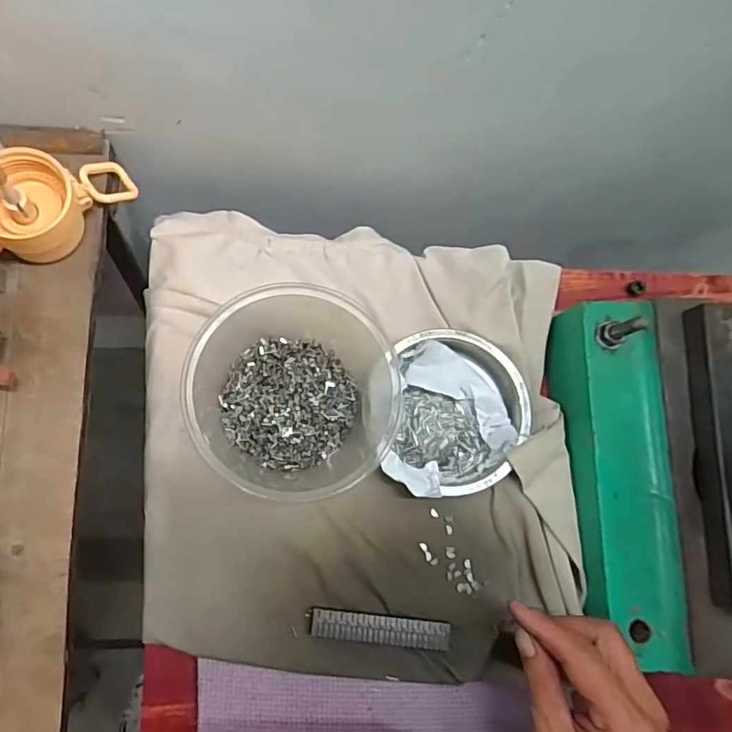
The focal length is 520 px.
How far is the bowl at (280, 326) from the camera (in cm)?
37.4
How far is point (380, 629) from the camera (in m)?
0.371
